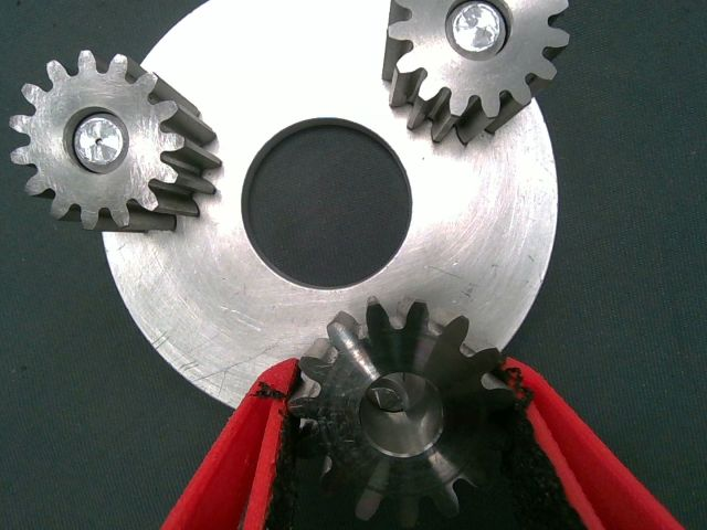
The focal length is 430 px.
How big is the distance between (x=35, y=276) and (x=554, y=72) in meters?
0.166

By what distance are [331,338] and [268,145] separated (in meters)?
0.074

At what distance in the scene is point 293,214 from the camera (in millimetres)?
137

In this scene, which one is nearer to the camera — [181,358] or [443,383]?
[443,383]

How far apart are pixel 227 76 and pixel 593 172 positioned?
120 mm

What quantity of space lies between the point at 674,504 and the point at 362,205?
144 millimetres

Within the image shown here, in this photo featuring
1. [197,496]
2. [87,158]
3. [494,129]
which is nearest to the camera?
[197,496]

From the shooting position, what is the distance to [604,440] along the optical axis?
0.461 feet

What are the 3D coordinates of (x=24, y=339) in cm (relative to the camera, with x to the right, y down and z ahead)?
(-11.2, 2.7, 14.0)

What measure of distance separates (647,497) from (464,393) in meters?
0.030

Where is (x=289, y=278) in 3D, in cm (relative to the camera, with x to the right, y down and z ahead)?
(-2.2, 0.6, 13.5)

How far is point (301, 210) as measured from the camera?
0.136 meters

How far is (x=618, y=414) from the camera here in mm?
140

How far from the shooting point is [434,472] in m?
0.077

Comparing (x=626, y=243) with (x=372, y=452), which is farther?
(x=626, y=243)

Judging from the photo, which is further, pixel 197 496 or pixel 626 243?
pixel 626 243

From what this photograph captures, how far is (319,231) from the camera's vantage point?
0.137 metres

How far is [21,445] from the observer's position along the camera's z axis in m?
0.142

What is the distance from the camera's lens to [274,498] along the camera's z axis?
6.4 cm

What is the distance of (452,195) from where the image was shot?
5.10 inches

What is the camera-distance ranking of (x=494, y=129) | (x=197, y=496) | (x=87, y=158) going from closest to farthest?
(x=197, y=496) < (x=87, y=158) < (x=494, y=129)

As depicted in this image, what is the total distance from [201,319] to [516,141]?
0.366 feet

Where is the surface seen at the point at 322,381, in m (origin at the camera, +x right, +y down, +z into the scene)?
(-0.007, 0.023, 0.079)
